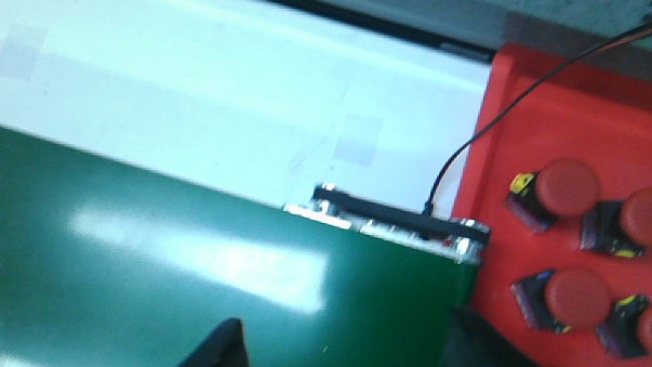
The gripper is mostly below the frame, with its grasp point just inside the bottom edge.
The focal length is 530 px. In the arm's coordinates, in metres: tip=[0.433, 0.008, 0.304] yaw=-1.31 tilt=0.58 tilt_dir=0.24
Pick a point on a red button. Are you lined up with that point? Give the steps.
Red button: at (577, 295)
Going straight down, the gripper lands at: (351, 340)
Offset right in the picture: about 0.135 m
Offset up in the picture: about 0.023 m
Picture right, in the arm's axes = (cos(yaw), sin(yaw)) = (cos(-1.31), sin(-1.31)) = (0.258, -0.966)
Picture up, in the arm's axes = (-sin(yaw), cos(yaw)) = (0.966, 0.258)
Move = offset right * picture right + offset up * picture up = 0.135 * (0.258, -0.966) + 0.023 * (0.966, 0.258) = (0.057, -0.124) m
Target = tip + move = (0.433, 0.008) + (0.057, -0.124) = (0.490, -0.116) m
Distance to move = sqrt(0.057^2 + (-0.124)^2) = 0.136 m
Lined up (within 0.02 m)? 0.136 >= 0.02, so no
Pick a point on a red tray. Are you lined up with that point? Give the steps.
Red tray: at (609, 119)
Going straight down, the gripper lands at: (351, 340)
Offset right in the picture: about 0.202 m
Offset up in the picture: about 0.159 m
Picture right, in the arm's axes = (cos(yaw), sin(yaw)) = (cos(-1.31), sin(-1.31)) = (0.258, -0.966)
Picture up, in the arm's axes = (-sin(yaw), cos(yaw)) = (0.966, 0.258)
Move = offset right * picture right + offset up * picture up = 0.202 * (0.258, -0.966) + 0.159 * (0.966, 0.258) = (0.206, -0.154) m
Target = tip + move = (0.433, 0.008) + (0.206, -0.154) = (0.639, -0.146) m
Distance to move = sqrt(0.206^2 + (-0.154)^2) = 0.257 m
Lined up (within 0.02 m)? 0.257 >= 0.02, so no
